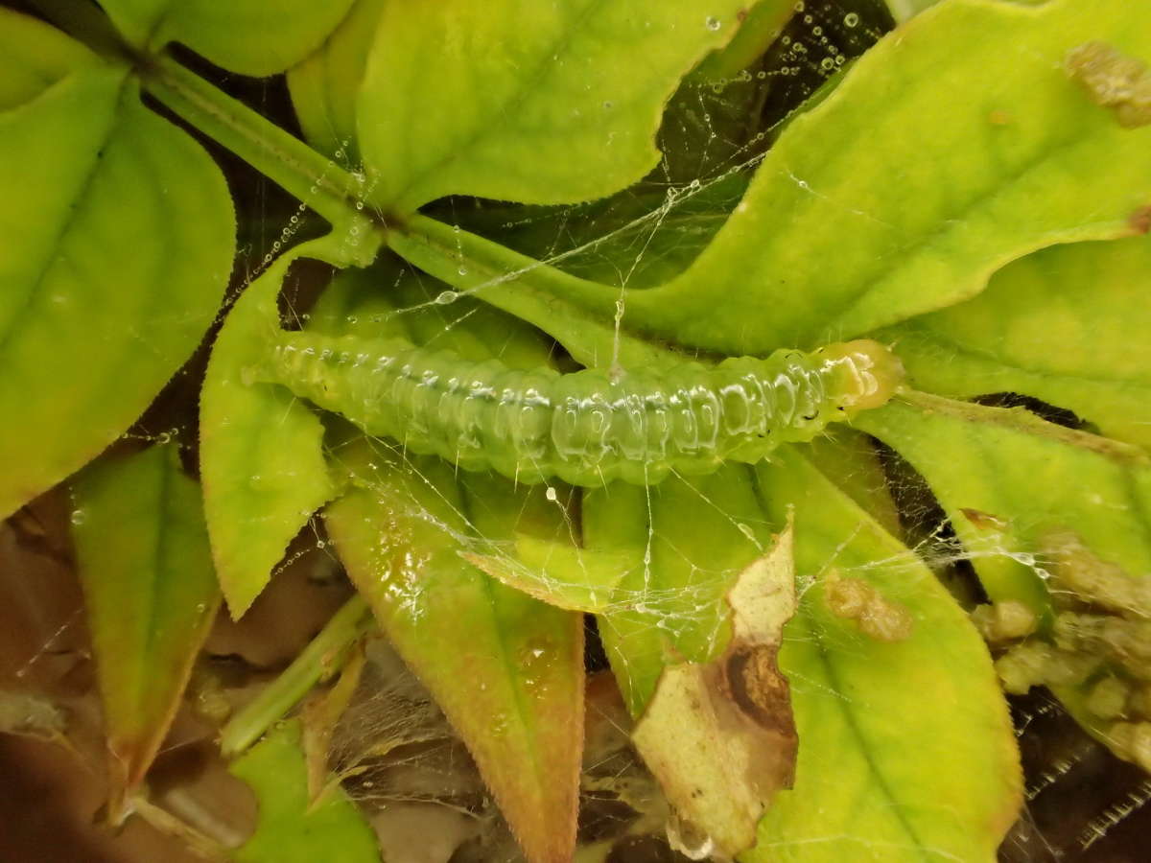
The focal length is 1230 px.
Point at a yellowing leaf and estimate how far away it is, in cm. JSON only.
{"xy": [142, 597], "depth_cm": 3.9}
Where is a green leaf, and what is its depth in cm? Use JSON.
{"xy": [255, 443], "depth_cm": 3.6}
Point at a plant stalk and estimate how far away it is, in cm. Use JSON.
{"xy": [298, 677], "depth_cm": 4.2}
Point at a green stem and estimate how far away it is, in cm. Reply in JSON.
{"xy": [257, 142], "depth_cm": 3.8}
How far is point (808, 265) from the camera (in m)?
0.03
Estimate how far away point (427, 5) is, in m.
0.04
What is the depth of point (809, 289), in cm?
3.4
